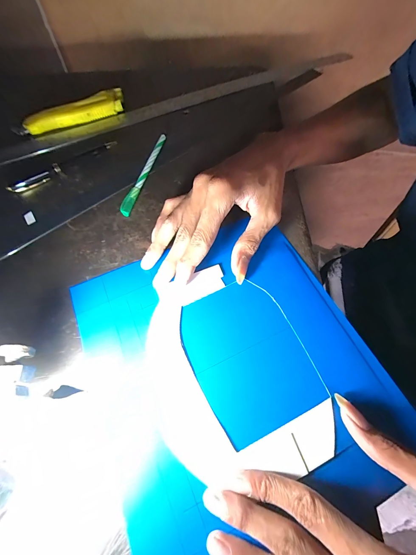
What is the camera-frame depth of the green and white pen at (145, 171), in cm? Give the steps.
Opposite edges: (162, 134), (122, 215)
True size parallel to the image plane ≈ 10.8 cm
Apparent size = √((162 − 122)² + (215 − 134)²) = 90 px
Focal length ≈ 250 px
Depth = focal length × true size ÷ apparent size = 250 × 10.8 ÷ 90 = 30.0 cm
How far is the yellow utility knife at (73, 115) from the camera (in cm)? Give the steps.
Opposite edges: (23, 131), (123, 98)
True size parallel to the image plane ≈ 14.8 cm
Apparent size = √((123 − 23)² + (131 − 98)²) = 105 px
Depth = focal length × true size ÷ apparent size = 250 × 14.8 ÷ 105 = 35.2 cm
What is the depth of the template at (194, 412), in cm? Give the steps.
Opposite edges: (160, 295), (308, 472)
True size parallel to the image plane ≈ 17.7 cm
Apparent size = √((308 − 160)² + (472 − 295)²) = 231 px
Depth = focal length × true size ÷ apparent size = 250 × 17.7 ÷ 231 = 19.2 cm
